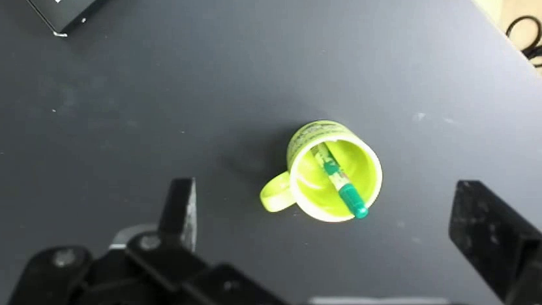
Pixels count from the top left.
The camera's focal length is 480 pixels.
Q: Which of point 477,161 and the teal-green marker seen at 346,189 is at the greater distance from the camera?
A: point 477,161
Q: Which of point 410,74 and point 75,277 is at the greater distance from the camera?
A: point 410,74
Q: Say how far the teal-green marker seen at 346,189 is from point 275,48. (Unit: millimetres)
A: approximately 176 millimeters
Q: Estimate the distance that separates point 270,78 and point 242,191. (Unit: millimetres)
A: approximately 137 millimeters
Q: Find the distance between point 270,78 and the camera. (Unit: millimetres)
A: approximately 537 millimeters
